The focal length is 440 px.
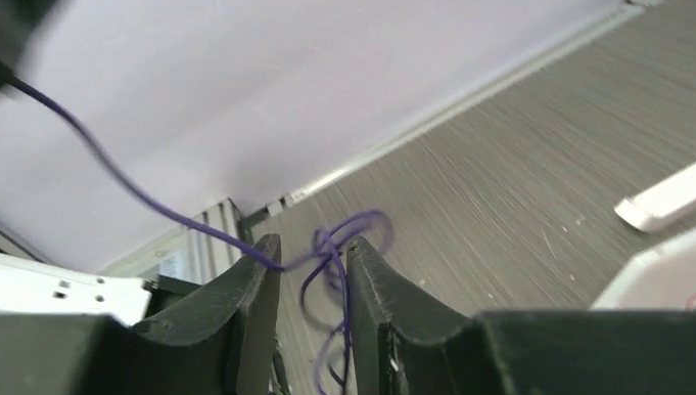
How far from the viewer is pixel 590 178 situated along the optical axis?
47.8 cm

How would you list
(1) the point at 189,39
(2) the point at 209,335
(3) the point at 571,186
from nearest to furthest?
(2) the point at 209,335
(3) the point at 571,186
(1) the point at 189,39

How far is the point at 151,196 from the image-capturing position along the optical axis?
655mm

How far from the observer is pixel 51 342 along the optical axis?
1.24 inches

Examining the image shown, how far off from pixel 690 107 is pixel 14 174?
822 millimetres

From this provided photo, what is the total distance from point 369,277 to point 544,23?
0.738 metres

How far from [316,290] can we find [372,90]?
325 millimetres

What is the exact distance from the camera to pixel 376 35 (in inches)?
24.66

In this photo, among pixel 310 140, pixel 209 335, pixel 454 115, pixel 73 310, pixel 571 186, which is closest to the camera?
pixel 209 335

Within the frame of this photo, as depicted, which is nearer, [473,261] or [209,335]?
[209,335]

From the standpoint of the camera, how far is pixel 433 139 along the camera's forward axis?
613 millimetres

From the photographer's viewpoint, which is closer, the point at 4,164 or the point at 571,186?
the point at 571,186

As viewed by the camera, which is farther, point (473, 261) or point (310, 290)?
point (310, 290)

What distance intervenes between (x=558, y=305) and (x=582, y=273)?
3.9cm

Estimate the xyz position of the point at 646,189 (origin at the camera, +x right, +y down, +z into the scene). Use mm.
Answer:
(290, -8, 446)

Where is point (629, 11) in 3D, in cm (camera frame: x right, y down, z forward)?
(40.9, -27.1, 66.3)

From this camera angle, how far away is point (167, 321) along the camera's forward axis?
0.075m

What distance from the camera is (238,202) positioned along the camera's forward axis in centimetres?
71.1

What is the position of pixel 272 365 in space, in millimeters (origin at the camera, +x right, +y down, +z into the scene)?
(-80, 177, 464)

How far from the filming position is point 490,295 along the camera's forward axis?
430 mm

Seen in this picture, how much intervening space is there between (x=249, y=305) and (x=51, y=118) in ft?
1.957

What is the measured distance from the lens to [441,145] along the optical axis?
60.2 cm

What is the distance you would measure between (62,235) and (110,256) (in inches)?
3.09
